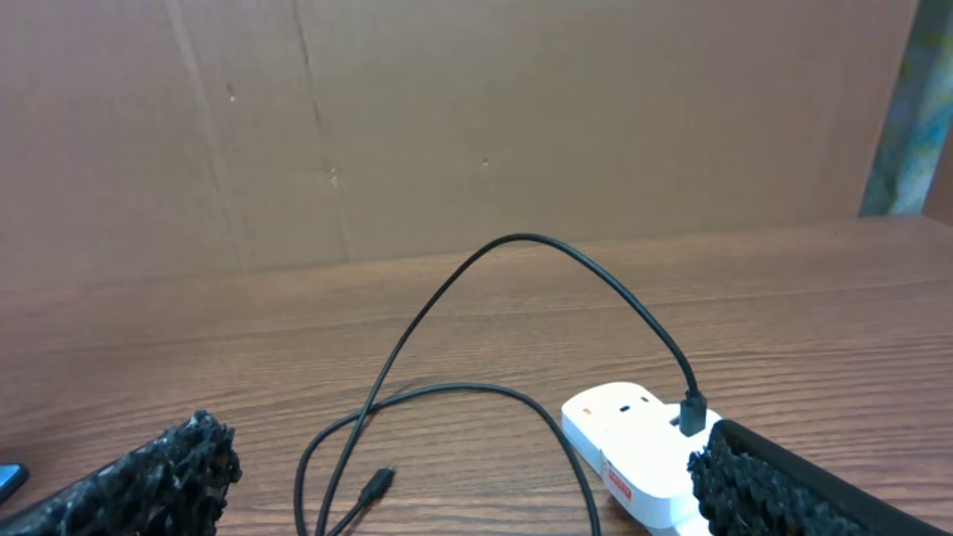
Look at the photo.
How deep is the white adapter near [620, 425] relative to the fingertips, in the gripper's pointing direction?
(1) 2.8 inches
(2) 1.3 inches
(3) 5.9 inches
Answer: (3) 5.9 inches
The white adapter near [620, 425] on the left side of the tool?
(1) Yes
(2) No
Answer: (2) No
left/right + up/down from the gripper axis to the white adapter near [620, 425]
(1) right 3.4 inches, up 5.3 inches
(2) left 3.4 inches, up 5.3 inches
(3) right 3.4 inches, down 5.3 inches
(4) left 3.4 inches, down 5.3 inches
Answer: (3) right 3.4 inches, down 5.3 inches
